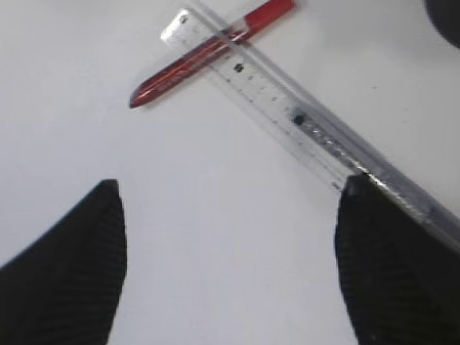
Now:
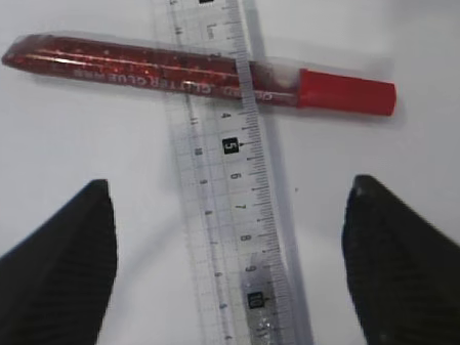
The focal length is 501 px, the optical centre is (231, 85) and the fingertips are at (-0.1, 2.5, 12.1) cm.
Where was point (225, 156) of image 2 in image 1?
[240, 73]
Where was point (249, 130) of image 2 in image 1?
[241, 56]
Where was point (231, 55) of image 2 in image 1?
[212, 34]
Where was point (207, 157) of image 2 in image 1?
[233, 79]
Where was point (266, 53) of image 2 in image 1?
[226, 22]
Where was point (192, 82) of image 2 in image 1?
[205, 57]
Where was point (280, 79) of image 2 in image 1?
[238, 26]
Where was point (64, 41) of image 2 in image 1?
[146, 81]
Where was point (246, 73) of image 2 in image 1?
[222, 36]
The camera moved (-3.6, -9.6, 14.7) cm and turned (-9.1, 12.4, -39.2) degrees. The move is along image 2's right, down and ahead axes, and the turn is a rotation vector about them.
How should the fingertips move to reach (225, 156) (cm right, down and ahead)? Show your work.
In image 1: (240, 73)
Lens distortion: small
With the camera's turn undone = (240, 73) rotated by (9.1, -12.4, 39.2) degrees = (171, -30)
Shift in y = -30 - 156 = -186 px
Pixels from centre = -30 - 85 = -115 px
Depth = (focal length * move down - pixels from centre * move ahead) / shift = (501 * (-9.6) - (-115) * 14.7) / (-186) = (-4809.6 - (-1690.5)) / (-186) = -3119.1 / (-186) = 16.8 cm
Right of the camera = (x - centre x) * depth / focal length = (225 - 231) * 16.8 / 501 = -0.2 cm
Down from the camera = (y - centre y) * depth / focal length = (156 - 85) * 16.8 / 501 = 2.4 cm
Offset = (right, down, depth) - fingertips = (-0.2, 2.4, 16.8) - (-0.1, 2.5, 12.1) = (-0.1, -0.1, 4.7) cm
If I closed now, would that point be between the fingertips? no
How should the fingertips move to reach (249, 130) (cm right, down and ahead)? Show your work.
In image 1: (241, 56)
Lens distortion: small
With the camera's turn undone = (241, 56) rotated by (9.1, -12.4, 39.2) degrees = (183, -43)
Shift in y = -43 - 130 = -173 px
Pixels from centre = -43 - 85 = -128 px
Depth = (focal length * move down - pixels from centre * move ahead) / shift = (501 * (-9.6) - (-128) * 14.7) / (-173) = (-4809.6 - (-1881.6)) / (-173) = -2928 / (-173) = 16.9 cm
Right of the camera = (x - centre x) * depth / focal length = (249 - 231) * 16.9 / 501 = 0.6 cm
Down from the camera = (y - centre y) * depth / focal length = (130 - 85) * 16.9 / 501 = 1.5 cm
Offset = (right, down, depth) - fingertips = (0.6, 1.5, 16.9) - (-0.1, 2.5, 12.1) = (0.7, -1.0, 4.8) cm
If I closed now, would that point be between the fingertips? no
